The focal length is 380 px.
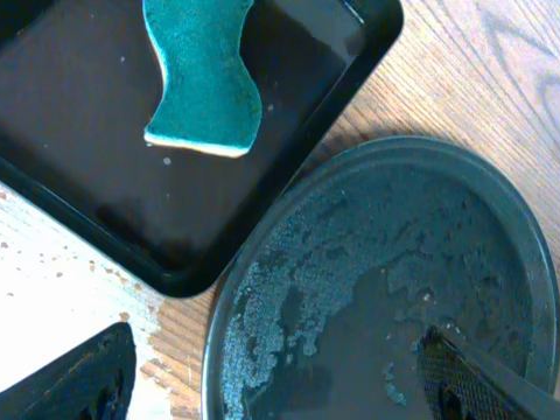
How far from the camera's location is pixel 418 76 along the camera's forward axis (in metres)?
0.341

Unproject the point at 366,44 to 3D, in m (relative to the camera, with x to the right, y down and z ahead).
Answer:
(0.071, -0.135, 0.311)

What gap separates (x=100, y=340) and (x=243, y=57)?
0.239m

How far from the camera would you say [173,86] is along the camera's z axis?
0.233 m

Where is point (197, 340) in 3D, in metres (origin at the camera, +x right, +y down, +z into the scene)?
(-0.058, 0.091, 0.264)

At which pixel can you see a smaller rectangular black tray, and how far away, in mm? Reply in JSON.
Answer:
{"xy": [55, 198], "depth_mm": 227}

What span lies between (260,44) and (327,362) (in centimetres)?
24.9

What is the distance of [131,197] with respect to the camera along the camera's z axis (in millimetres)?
245

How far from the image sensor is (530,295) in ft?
1.262

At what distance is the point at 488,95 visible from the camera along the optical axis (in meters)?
0.374

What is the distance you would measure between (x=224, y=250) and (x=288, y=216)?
57mm

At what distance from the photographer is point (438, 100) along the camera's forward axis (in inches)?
13.76

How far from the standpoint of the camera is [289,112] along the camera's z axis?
288 mm

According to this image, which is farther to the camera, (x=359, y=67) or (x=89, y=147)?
(x=359, y=67)

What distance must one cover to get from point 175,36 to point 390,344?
288 millimetres

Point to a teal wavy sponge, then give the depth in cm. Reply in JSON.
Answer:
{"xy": [200, 82], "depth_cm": 23.8}

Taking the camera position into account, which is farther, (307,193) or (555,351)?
(555,351)

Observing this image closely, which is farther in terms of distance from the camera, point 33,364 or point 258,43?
point 258,43

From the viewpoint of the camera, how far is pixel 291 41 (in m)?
0.289
